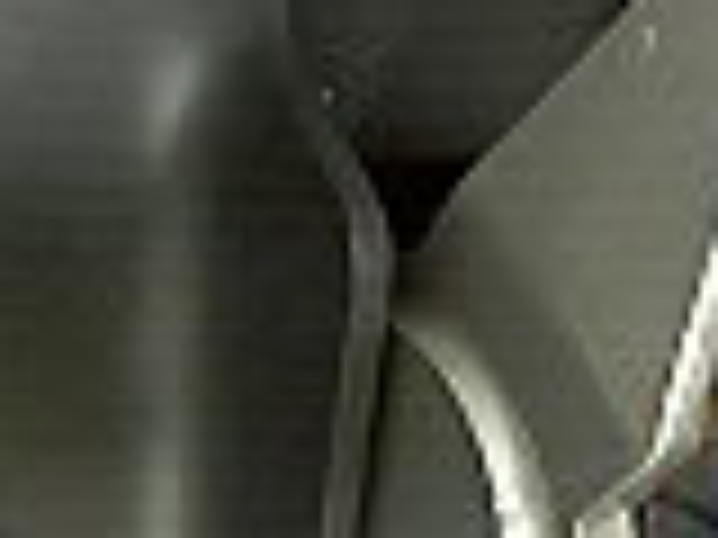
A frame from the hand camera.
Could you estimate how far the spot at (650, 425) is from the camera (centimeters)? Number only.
14.9
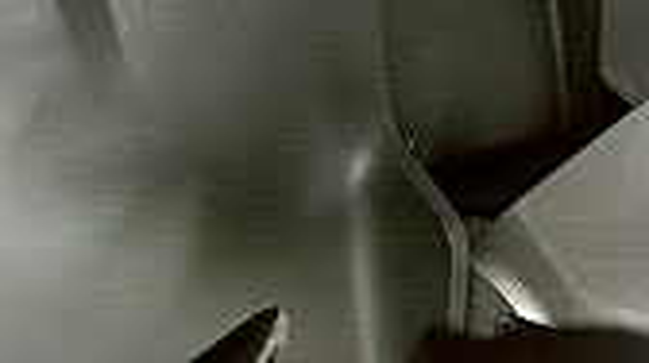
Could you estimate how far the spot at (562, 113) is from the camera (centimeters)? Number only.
27.9
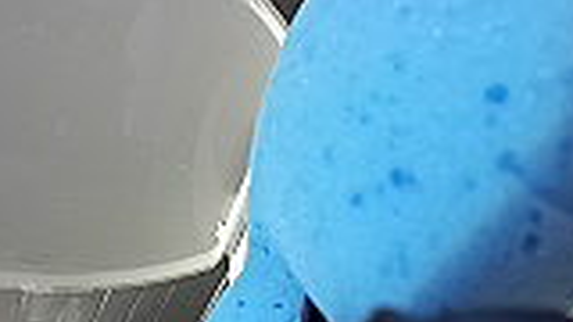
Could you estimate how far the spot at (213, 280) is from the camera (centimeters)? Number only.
91.5
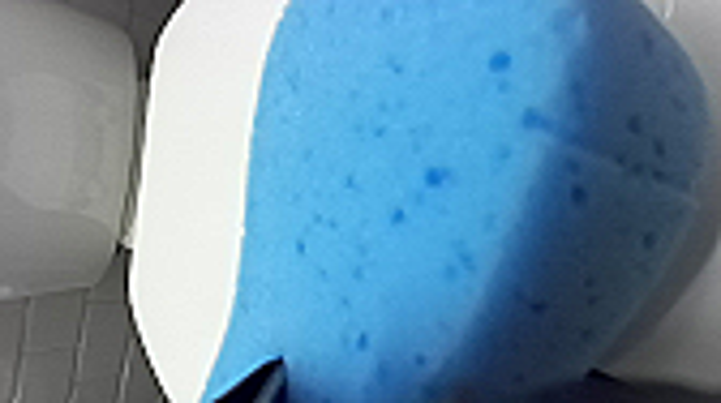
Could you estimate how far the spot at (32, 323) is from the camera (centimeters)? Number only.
59.7
